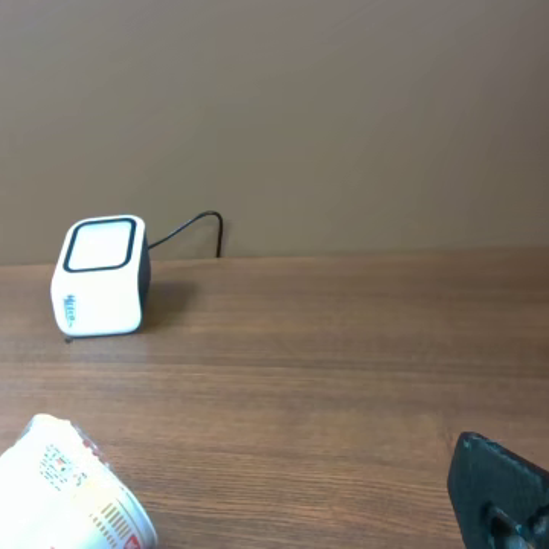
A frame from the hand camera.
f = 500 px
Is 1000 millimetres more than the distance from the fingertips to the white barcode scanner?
Yes
